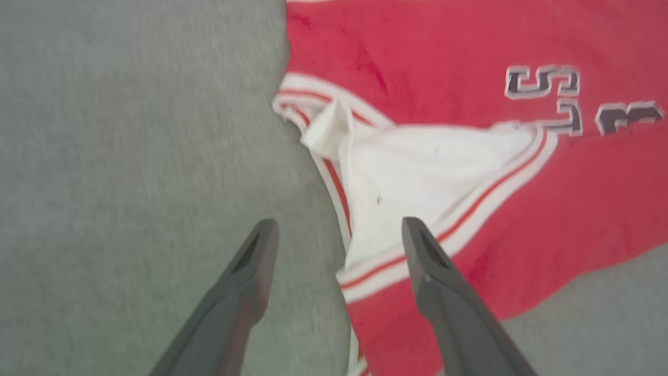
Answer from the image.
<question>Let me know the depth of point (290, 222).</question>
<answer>17.4 cm</answer>
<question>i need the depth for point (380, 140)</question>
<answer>16.8 cm</answer>
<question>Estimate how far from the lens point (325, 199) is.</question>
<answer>18.0 cm</answer>
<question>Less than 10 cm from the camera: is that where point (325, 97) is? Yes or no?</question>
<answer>no</answer>
